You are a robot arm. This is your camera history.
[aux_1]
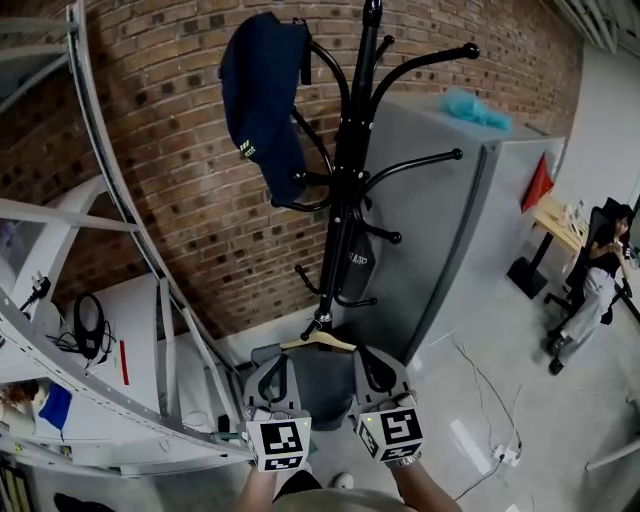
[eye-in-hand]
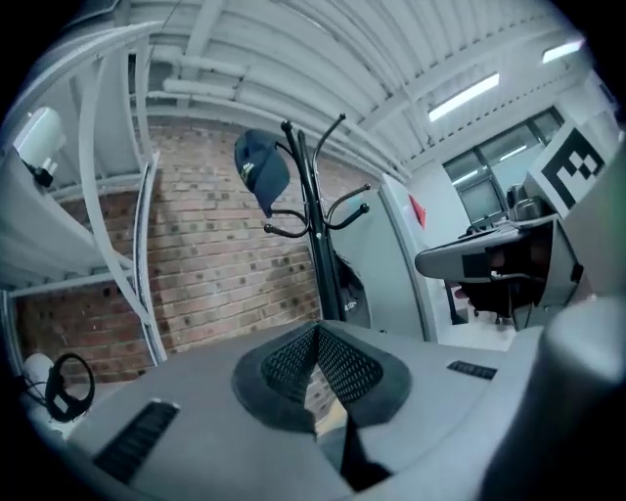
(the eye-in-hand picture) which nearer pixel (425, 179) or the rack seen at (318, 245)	The rack seen at (318, 245).
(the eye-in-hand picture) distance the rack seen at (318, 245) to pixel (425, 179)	346 cm.
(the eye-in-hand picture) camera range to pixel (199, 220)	59 cm.
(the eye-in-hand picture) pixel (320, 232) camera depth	35 cm.
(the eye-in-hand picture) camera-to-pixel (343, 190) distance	145 cm.
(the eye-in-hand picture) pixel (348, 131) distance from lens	127 cm.
